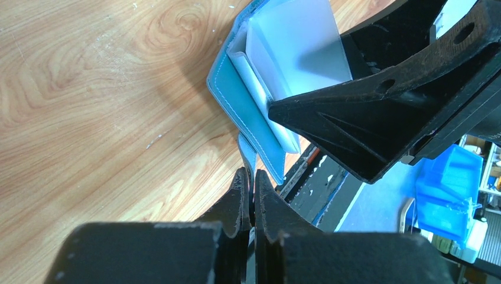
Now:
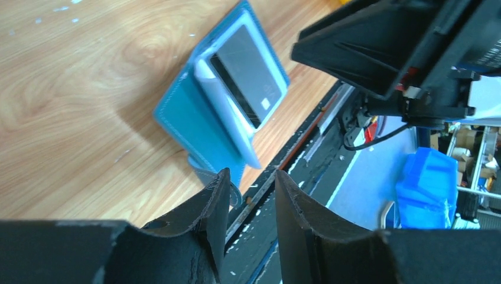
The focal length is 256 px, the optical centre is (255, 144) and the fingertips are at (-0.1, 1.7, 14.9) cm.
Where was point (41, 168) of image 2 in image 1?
[68, 152]
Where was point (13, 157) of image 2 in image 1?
[37, 137]
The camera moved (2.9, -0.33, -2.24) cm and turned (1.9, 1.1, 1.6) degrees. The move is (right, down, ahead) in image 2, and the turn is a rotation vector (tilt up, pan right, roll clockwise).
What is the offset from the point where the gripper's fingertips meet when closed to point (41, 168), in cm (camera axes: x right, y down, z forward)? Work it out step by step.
Same point in image 1: (68, 152)
Lens distortion: small, but there's too little parallax to triangulate reliably
Estimated depth ≈ 15.2 cm
Right of the camera ≈ -12.9 cm
Down from the camera ≈ 1.5 cm
From the fingertips = (right, down, depth) - fingertips = (-12.9, 1.5, 15.2) - (-0.1, 1.7, 14.9) = (-12.8, -0.2, 0.3) cm
Would closing now pinch that exact spot? no
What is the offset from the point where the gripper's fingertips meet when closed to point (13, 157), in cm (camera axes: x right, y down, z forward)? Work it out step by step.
Same point in image 1: (37, 137)
Lens distortion: small, but there's too little parallax to triangulate reliably
Estimated depth ≈ 14.3 cm
Right of the camera ≈ -13.7 cm
Down from the camera ≈ 0.7 cm
From the fingertips = (right, down, depth) - fingertips = (-13.7, 0.7, 14.3) - (-0.1, 1.7, 14.9) = (-13.6, -1.0, -0.6) cm
Would closing now pinch that exact spot? no
